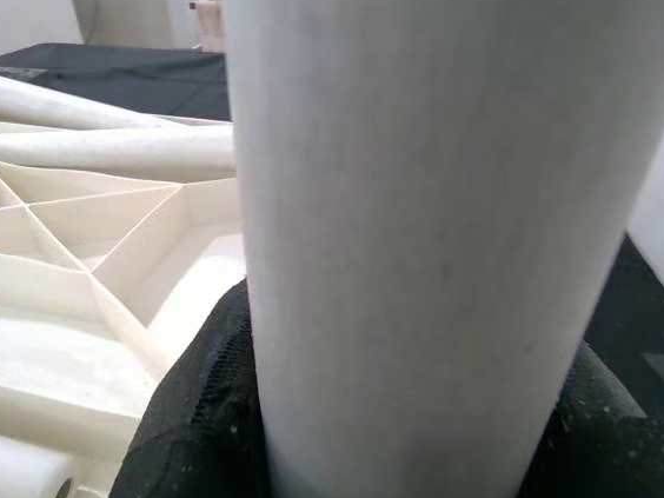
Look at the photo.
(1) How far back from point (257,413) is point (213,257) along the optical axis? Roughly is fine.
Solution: 21 centimetres
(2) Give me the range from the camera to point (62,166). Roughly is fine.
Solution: 32 centimetres
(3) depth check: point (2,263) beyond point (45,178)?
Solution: no
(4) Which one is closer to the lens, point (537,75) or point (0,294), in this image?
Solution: point (537,75)
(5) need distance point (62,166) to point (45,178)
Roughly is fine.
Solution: 2 centimetres
